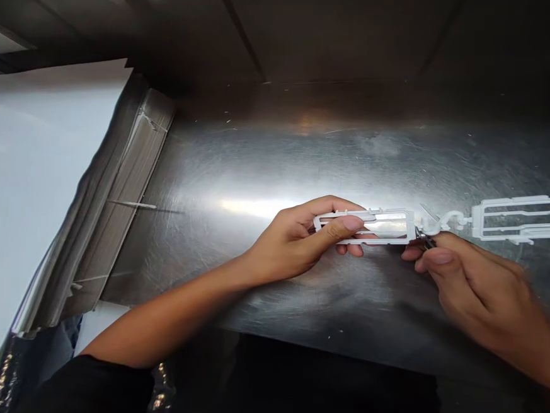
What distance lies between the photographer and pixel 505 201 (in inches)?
5.11

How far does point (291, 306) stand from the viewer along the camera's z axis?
27.4cm

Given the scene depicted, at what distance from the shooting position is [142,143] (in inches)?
14.28

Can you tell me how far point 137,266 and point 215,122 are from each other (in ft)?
1.159

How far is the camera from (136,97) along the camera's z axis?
0.339 m

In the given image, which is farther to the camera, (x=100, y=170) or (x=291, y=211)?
(x=100, y=170)

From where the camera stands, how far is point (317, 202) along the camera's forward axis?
0.595ft

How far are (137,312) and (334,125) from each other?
0.428m

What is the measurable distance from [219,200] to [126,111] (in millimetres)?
226

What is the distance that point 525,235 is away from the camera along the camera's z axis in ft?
0.442

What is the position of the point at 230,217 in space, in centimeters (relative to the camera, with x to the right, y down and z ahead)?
(-6.8, 2.2, 32.6)

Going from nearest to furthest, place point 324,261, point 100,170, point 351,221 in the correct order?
point 351,221 → point 324,261 → point 100,170

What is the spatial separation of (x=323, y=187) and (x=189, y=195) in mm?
226

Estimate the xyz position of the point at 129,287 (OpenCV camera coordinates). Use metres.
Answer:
(-0.232, 0.171, 0.358)

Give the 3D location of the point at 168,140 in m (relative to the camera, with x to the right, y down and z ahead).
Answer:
(-0.200, -0.168, 0.403)

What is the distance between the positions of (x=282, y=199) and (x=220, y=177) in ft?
0.400

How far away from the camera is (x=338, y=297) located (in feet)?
0.854

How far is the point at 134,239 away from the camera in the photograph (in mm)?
375

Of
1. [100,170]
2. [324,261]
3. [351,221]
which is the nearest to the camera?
[351,221]

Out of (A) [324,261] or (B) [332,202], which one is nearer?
(B) [332,202]

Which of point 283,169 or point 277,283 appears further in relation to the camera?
point 283,169

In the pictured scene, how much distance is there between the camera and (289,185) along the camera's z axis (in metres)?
0.308

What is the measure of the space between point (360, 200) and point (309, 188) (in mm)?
78
